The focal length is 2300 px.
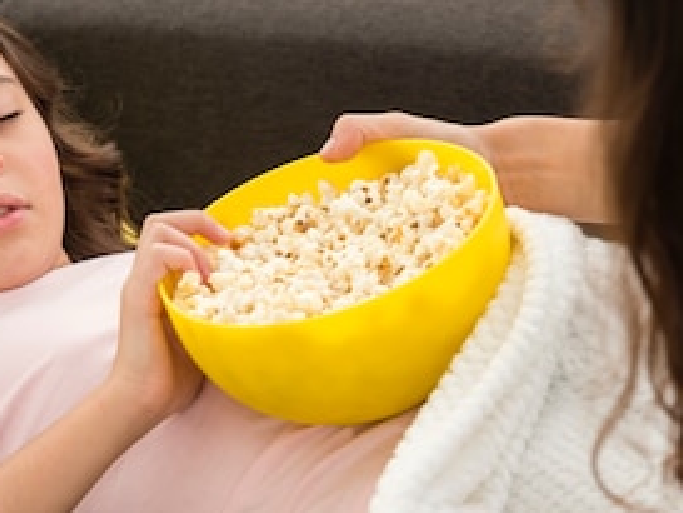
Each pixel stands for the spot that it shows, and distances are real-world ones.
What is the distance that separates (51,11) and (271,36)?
0.83 feet

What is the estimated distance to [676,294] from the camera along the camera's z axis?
1285mm

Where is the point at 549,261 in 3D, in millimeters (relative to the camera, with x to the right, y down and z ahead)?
(157, 4, 1738)

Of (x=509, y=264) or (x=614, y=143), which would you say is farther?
(x=509, y=264)

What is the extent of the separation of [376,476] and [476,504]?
10 centimetres

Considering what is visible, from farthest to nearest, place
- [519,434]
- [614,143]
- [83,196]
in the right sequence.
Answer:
1. [83,196]
2. [519,434]
3. [614,143]

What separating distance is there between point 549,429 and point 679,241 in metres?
0.46

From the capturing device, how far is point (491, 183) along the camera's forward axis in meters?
1.73

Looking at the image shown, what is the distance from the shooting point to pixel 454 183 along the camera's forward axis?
179 cm

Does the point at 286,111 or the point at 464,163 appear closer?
the point at 464,163

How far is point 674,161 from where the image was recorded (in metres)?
1.25

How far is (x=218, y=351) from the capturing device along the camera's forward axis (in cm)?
164

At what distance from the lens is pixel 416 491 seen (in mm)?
1596

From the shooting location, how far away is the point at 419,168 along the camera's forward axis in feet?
6.00

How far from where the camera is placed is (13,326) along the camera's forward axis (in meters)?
1.88

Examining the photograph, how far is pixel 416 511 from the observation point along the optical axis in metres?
1.58

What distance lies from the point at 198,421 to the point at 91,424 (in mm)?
133

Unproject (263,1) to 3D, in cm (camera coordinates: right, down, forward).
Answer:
(-8, -25, 228)

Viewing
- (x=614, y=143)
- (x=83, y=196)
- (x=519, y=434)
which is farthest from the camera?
(x=83, y=196)

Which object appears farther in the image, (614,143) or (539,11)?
(539,11)

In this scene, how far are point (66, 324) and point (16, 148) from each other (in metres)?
0.17

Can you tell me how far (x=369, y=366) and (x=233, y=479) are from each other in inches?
7.1

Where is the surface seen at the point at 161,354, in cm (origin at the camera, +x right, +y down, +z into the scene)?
(-13, 7, 171)
